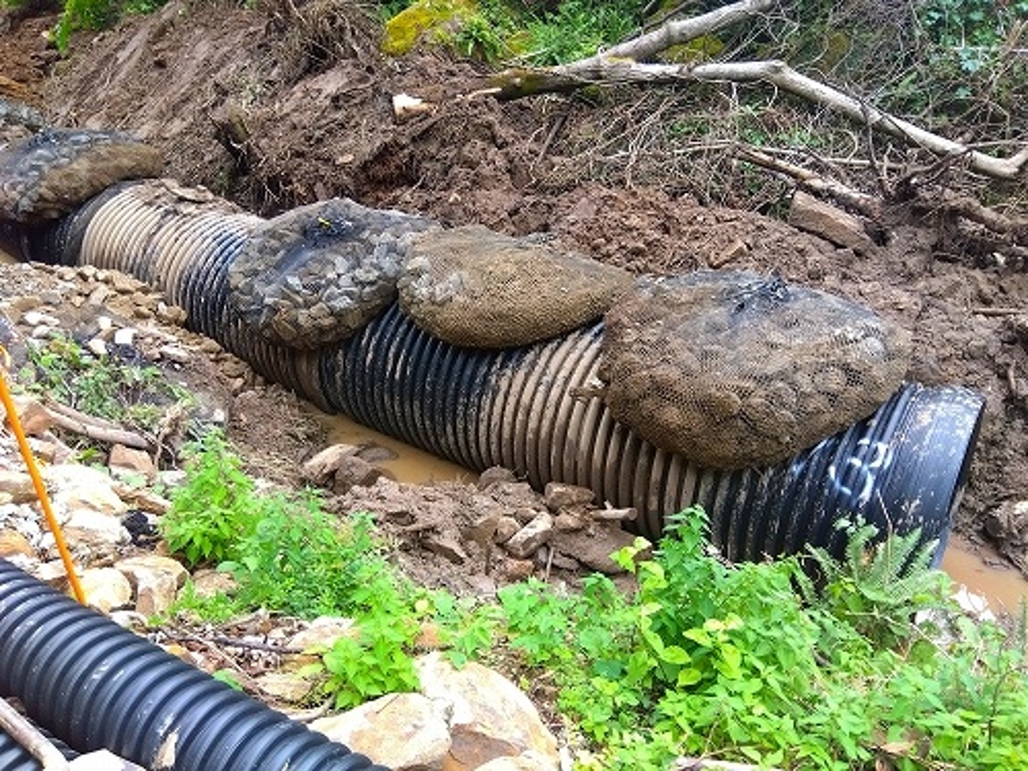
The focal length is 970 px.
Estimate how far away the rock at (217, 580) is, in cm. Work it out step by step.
Opposite edges: (192, 585), (236, 582)
True size: about 14.5 cm
Apparent size = sqrt((236 - 192)^2 + (585 - 582)^2) = 44 px
Depth = focal length * true size / apparent size = 970 * 14.5 / 44 = 319.7 cm
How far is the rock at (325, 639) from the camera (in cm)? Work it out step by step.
Opposite edges: (289, 664), (354, 622)
True size: about 22.1 cm
Apparent size = sqrt((354 - 289)^2 + (664 - 622)^2) = 77 px
Depth = focal length * true size / apparent size = 970 * 22.1 / 77 = 278.4 cm
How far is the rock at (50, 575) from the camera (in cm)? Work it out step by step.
Opposite edges: (32, 573), (65, 573)
True size: about 9.8 cm
Apparent size = 65 - 32 = 33 px
Depth = focal length * true size / apparent size = 970 * 9.8 / 33 = 288.1 cm
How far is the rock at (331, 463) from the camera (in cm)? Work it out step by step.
Opposite edges: (308, 483), (352, 444)
True size: about 29.2 cm
Apparent size = sqrt((352 - 308)^2 + (483 - 444)^2) = 59 px
Depth = focal length * true size / apparent size = 970 * 29.2 / 59 = 480.1 cm
